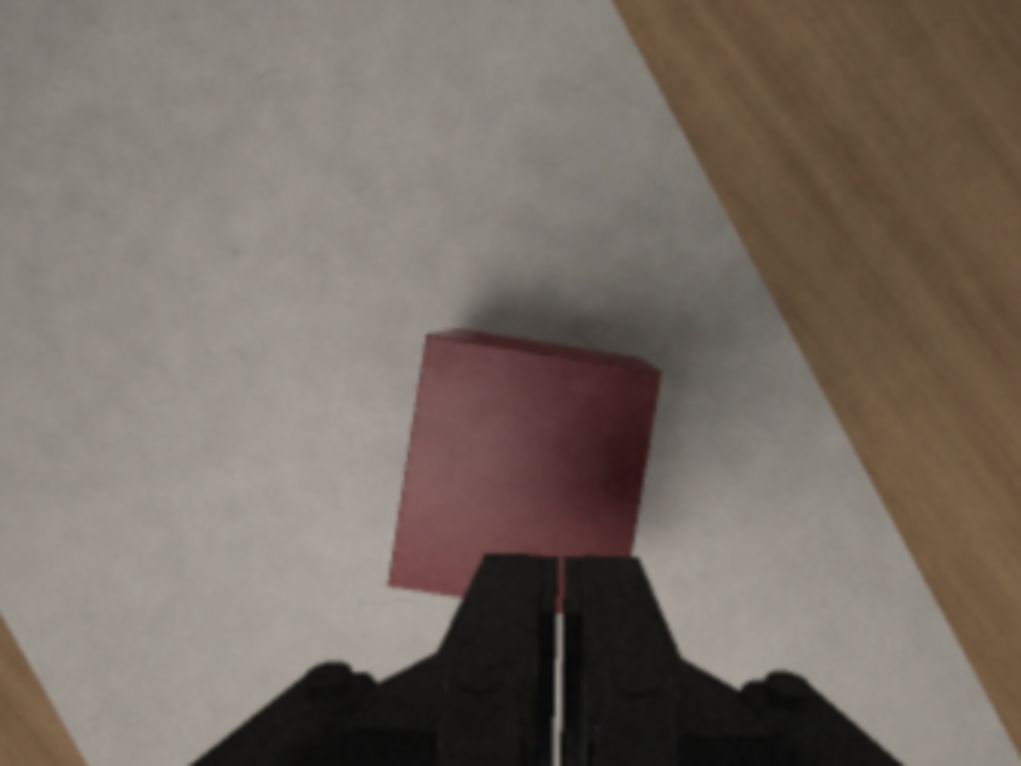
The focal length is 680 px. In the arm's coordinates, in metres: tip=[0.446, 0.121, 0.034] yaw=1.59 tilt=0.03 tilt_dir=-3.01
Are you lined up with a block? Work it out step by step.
Block: pixel (521, 457)
Where the gripper would land: (562, 535)
Offset right in the image ≈ -0.010 m
Offset up in the image ≈ 0.017 m
Image right, in the arm's axes = (cos(yaw), sin(yaw)) = (cos(1.59), sin(1.59)) = (-0.019, 1.000)
Image up, in the arm's axes = (-sin(yaw), cos(yaw)) = (-1.000, -0.019)
Move = offset right × image right + offset up × image up = -0.010 × (-0.019, 1.000) + 0.017 × (-1.000, -0.019) = (-0.017, -0.010) m
Goal = tip + move = (0.446, 0.121) + (-0.017, -0.010) = (0.429, 0.111) m
Distance to move = √((-0.017)² + (-0.010)²) = 0.01972 m
Lined up (within 0.02 m)? 0.01972 < 0.02, so yes
